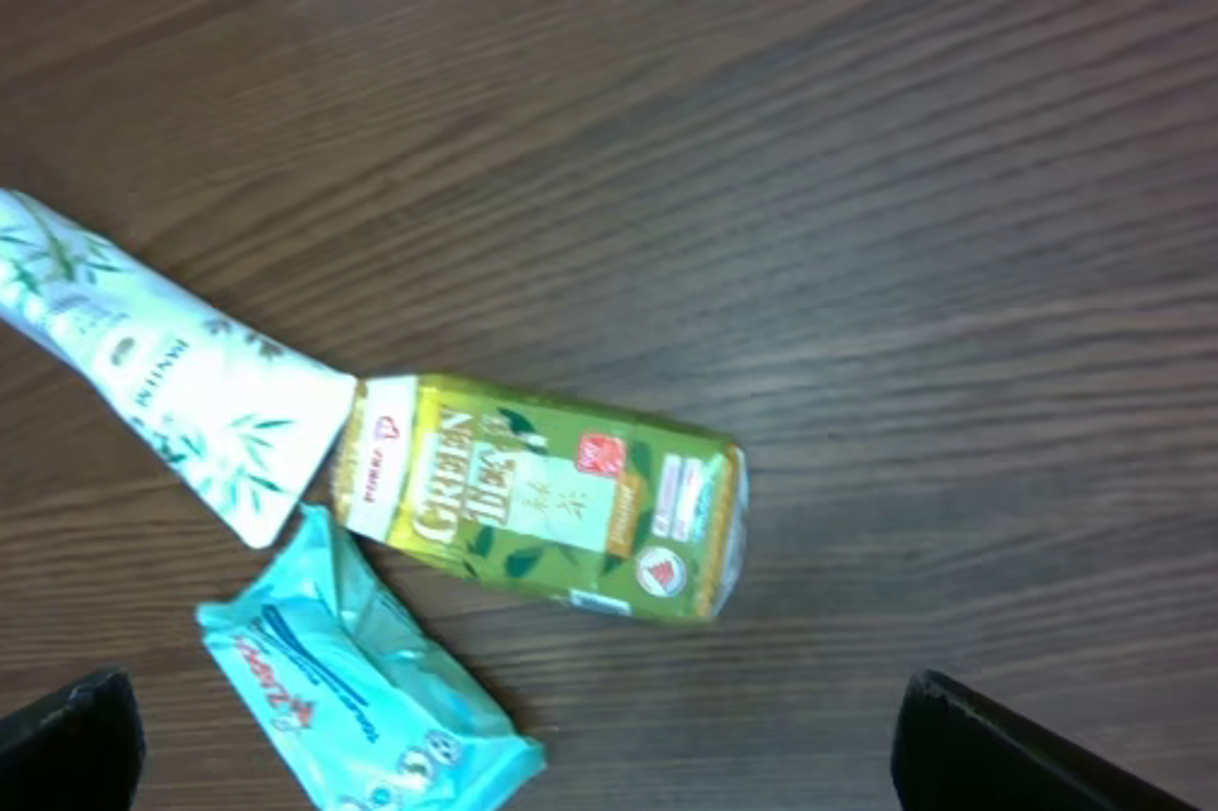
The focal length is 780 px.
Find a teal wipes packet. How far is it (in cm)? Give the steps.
Pixel: (371, 706)
Endpoints: (286, 764), (427, 636)
Size in the image = √((427 − 286)² + (764 − 636)²) = 190 px
Actual size ≈ 6.5 cm
Distance from the camera = focal length × actual size / size in the image = 780 × 6.5 / 190 = 26.7 cm
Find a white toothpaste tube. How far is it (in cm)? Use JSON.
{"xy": [136, 362], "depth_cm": 29.9}
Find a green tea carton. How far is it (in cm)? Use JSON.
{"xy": [545, 501], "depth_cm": 24.9}
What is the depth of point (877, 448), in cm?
25.7
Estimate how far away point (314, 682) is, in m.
0.272
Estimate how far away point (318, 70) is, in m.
0.331
